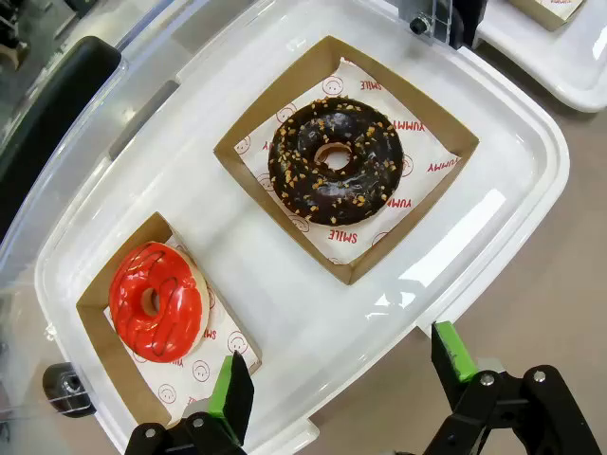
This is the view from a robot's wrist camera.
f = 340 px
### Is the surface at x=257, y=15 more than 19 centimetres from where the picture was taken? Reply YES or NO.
YES

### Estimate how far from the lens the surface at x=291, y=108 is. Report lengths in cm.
about 26.3 centimetres

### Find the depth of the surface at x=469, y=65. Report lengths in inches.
about 8.7 inches

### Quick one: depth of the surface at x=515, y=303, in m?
about 0.215 metres

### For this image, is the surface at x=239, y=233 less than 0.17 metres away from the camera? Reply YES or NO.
NO

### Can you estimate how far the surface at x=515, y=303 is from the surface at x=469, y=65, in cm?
about 18.3 centimetres

